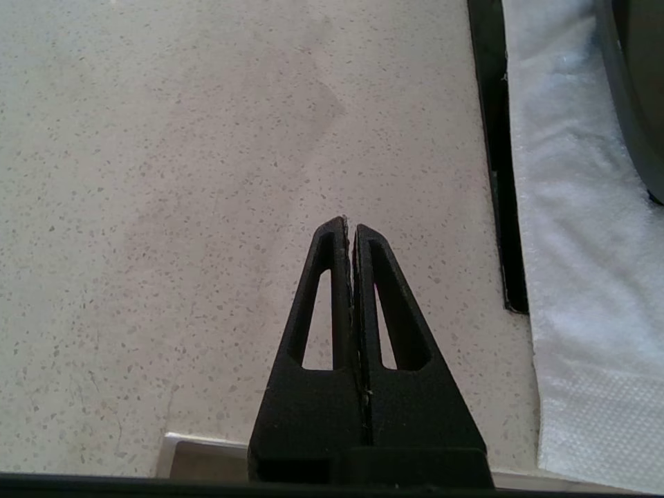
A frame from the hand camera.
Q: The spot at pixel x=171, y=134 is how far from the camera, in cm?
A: 35.6
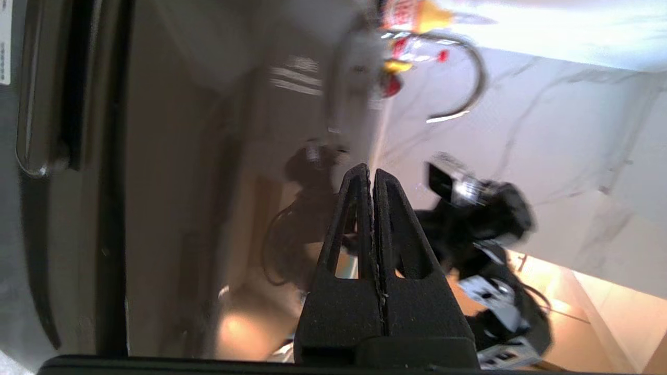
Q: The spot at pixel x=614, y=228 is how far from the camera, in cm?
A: 72.4
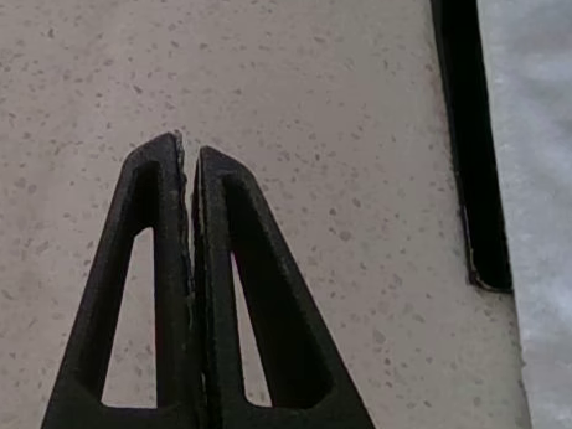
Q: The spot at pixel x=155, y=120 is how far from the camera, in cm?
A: 32.8
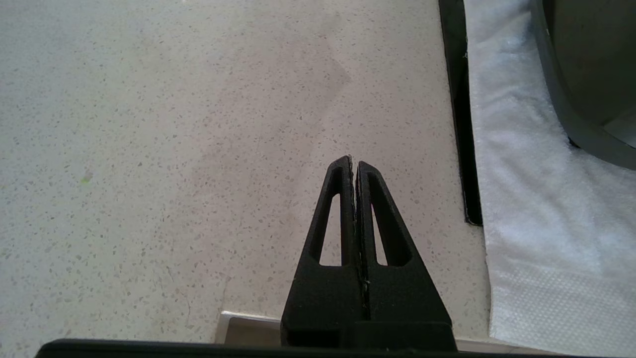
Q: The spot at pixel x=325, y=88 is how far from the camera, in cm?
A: 37.8
